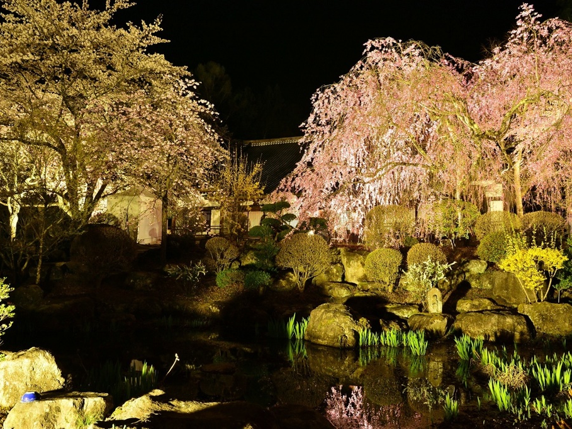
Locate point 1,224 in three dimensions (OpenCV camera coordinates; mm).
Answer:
(-7050, 257, 11954)

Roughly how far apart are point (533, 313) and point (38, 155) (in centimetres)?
1180

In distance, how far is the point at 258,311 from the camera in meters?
10.8

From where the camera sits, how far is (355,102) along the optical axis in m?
12.6

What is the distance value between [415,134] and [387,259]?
145 inches

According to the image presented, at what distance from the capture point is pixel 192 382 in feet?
22.0

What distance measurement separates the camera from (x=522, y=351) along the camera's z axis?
27.2 feet

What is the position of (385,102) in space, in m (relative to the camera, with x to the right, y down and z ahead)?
(2.49, -2.80, 11.91)

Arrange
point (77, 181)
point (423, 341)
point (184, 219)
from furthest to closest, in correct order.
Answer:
point (184, 219) > point (77, 181) > point (423, 341)

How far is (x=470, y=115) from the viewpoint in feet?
42.2

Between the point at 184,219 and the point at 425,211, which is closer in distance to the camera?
the point at 425,211

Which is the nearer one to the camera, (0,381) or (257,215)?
(0,381)

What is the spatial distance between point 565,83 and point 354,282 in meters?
7.40

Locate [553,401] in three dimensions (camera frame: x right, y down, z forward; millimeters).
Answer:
(3005, 2103, 5314)

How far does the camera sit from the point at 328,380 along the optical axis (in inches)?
273

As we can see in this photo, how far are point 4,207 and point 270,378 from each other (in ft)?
35.2

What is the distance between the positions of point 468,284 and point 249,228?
1034 cm

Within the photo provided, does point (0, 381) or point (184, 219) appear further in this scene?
point (184, 219)

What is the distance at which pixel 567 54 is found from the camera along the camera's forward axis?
493 inches

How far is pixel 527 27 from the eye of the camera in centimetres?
1267

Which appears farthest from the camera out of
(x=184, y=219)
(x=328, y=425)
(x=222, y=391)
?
(x=184, y=219)

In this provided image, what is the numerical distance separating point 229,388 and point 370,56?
9.24 meters

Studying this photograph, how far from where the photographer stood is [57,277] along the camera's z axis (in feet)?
41.0
